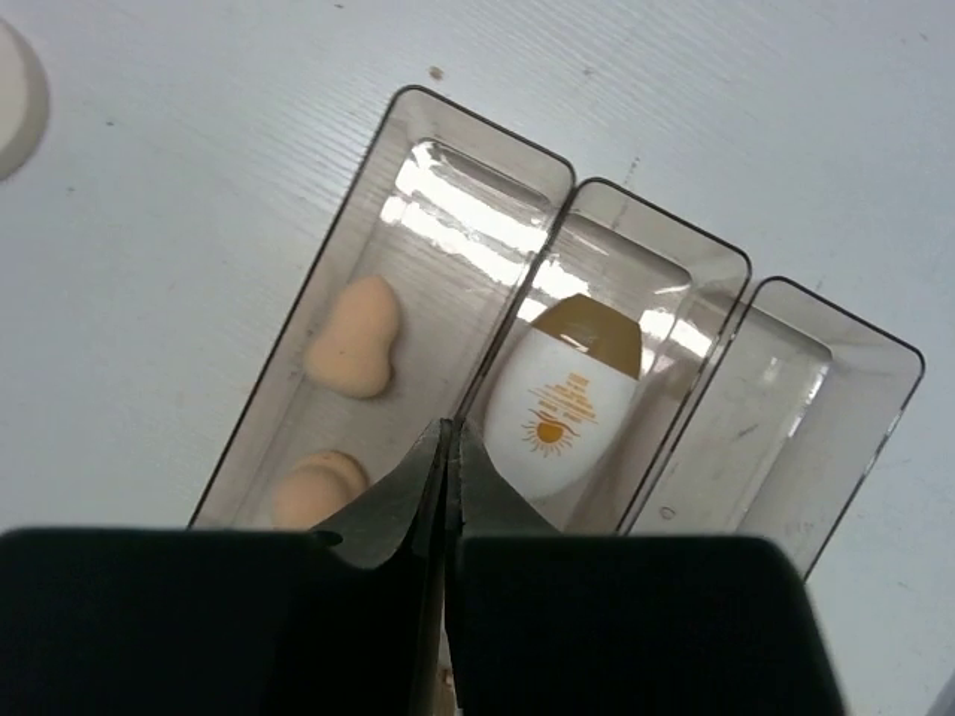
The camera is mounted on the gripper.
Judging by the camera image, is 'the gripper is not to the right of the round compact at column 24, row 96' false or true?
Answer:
False.
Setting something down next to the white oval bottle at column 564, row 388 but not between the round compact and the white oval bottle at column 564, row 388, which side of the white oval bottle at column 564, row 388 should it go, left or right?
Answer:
Right.
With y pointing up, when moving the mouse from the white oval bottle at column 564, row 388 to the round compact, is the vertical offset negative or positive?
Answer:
Positive.
